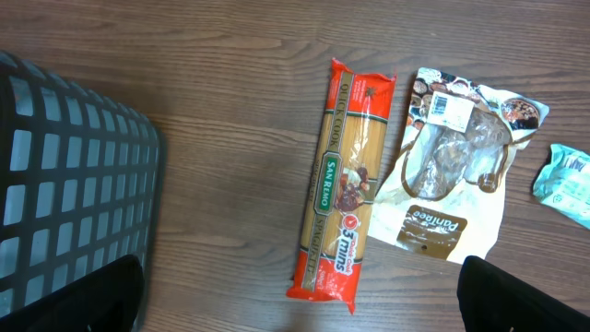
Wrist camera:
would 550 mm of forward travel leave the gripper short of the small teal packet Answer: no
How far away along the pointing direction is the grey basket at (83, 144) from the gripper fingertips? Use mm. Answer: approx. 161 mm
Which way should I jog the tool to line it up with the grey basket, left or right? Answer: left
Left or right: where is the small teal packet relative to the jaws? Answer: right
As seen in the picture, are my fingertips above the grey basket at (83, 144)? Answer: no
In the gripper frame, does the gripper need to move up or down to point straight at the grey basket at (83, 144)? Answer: down
